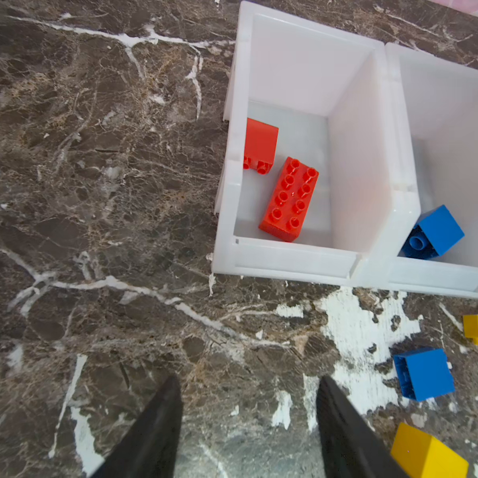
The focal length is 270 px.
After img = np.flipud(img), which side of the blue brick at [426, 379] is the long red lego at [283, 221] on, left or right?
Options: right | left
left
Moving leftward in the image from the long red lego at [283, 221], is the gripper heading away from or toward the blue brick at [426, 379]?
Options: toward | away from
away from
